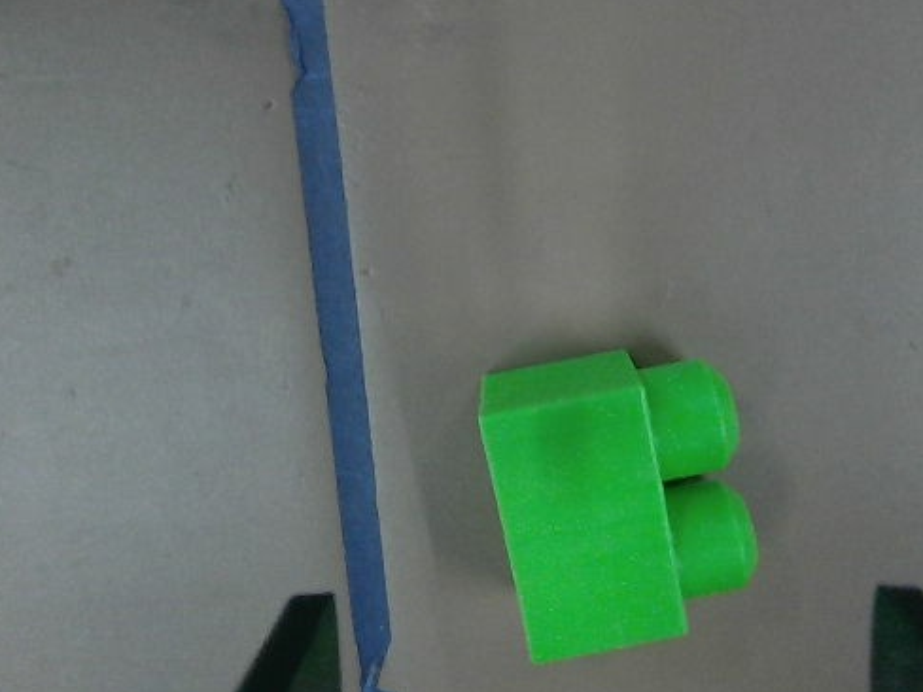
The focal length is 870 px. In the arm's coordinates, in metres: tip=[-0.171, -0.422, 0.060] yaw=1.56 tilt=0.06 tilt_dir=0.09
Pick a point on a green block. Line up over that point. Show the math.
Green block: at (598, 522)
Spot straight below the gripper: (588, 528)
Error right in the image ≈ 0.002 m
Error up in the image ≈ 0.001 m
Image right, in the arm's axes = (cos(yaw), sin(yaw)) = (cos(1.56), sin(1.56)) = (0.011, 1.000)
Image up, in the arm's axes = (-sin(yaw), cos(yaw)) = (-1.000, 0.011)
Move = error right × image right + error up × image up = 0.002 × (0.011, 1.000) + 0.001 × (-1.000, 0.011) = (-0.001, 0.002) m
New position = tip + move = (-0.171, -0.422) + (-0.001, 0.002) = (-0.172, -0.420) m
Distance to move = √((-0.001)² + 0.002²) = 0.002 m
Lined up to begin with (within 0.02 m)? 0.002 < 0.02, so yes
